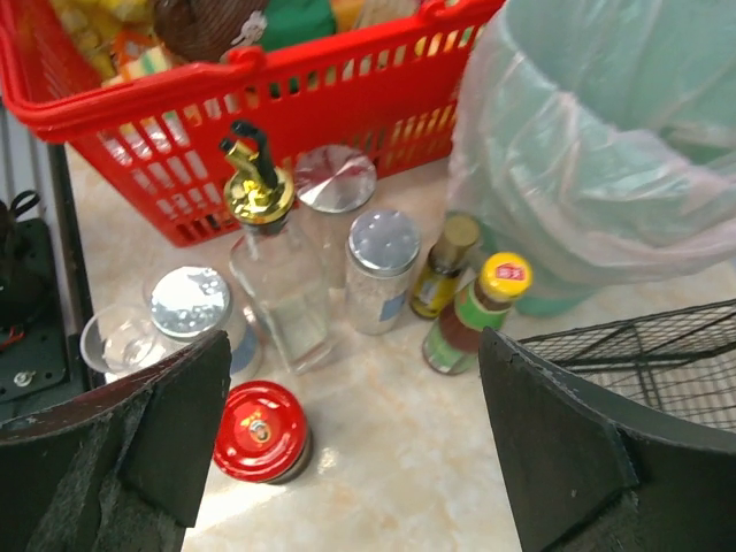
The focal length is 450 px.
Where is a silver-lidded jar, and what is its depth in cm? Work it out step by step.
Pixel: (384, 242)
Opposite edges: (347, 263), (409, 280)
Size in the image = sqrt((409 - 347)^2 + (280 - 263)^2) = 64 px
True size: about 5.2 cm
Depth = focal length * true size / size in the image = 450 * 5.2 / 64 = 36.6 cm
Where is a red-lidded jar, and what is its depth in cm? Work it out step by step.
Pixel: (265, 437)
Opposite edges: (255, 482), (280, 386)
Size in the image = sqrt((280 - 255)^2 + (482 - 386)^2) = 99 px
True size: about 6.3 cm
Depth = focal length * true size / size in the image = 450 * 6.3 / 99 = 28.6 cm
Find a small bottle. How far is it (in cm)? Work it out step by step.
Pixel: (481, 305)
Opposite edges: (454, 297), (499, 328)
Size in the image = sqrt((499 - 454)^2 + (328 - 297)^2) = 55 px
True size: about 4.1 cm
Depth = focal length * true size / size in the image = 450 * 4.1 / 55 = 33.5 cm
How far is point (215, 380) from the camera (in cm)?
13.2
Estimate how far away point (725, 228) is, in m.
0.25
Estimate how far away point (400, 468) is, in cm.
42.1
